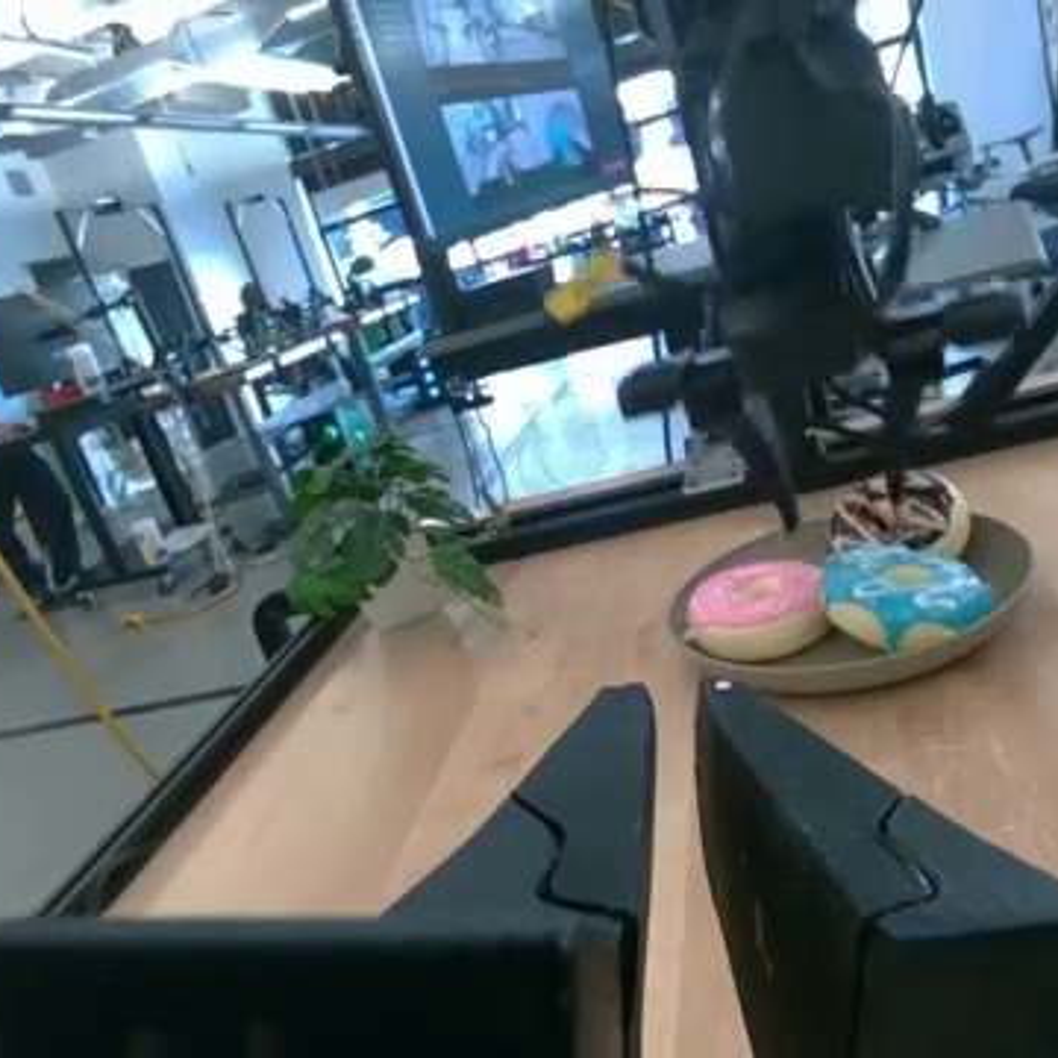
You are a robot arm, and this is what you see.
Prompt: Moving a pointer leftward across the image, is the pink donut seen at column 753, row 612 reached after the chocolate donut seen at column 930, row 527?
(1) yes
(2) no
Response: 1

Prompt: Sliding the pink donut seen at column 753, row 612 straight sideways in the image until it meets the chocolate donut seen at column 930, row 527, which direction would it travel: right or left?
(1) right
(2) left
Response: 1

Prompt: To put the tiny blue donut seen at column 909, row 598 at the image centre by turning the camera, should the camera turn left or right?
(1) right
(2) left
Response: 1

